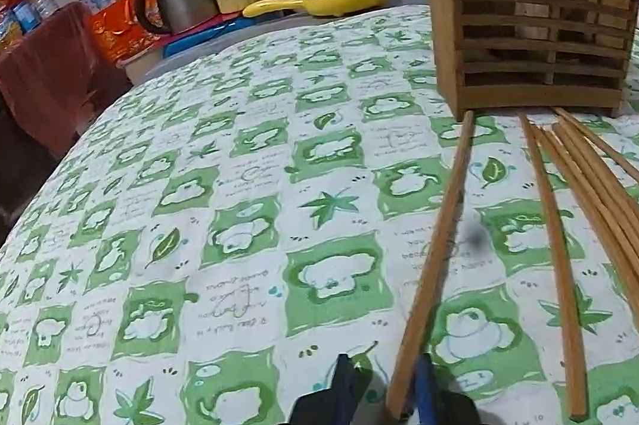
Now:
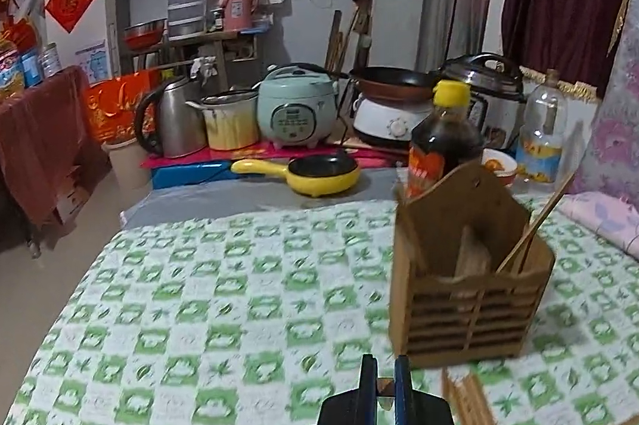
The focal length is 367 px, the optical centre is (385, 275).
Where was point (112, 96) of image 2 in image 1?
[118, 15]
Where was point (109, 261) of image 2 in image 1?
[105, 117]
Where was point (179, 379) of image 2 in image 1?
[150, 177]
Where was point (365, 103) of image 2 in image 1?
out of view
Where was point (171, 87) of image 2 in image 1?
out of view
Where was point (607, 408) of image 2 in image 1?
out of view
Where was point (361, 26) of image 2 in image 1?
out of view
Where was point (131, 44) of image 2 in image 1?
out of view
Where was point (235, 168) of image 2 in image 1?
[247, 12]
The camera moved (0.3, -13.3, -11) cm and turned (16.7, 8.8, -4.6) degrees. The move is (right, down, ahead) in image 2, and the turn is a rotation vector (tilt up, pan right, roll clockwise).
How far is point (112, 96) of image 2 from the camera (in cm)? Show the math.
Match in image 1: (118, 15)
Lens distortion: too large to triangulate
Estimated depth ≈ 133.6 cm
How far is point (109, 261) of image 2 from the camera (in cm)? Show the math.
Match in image 1: (105, 117)
Lens distortion: too large to triangulate
Estimated depth ≈ 48.6 cm
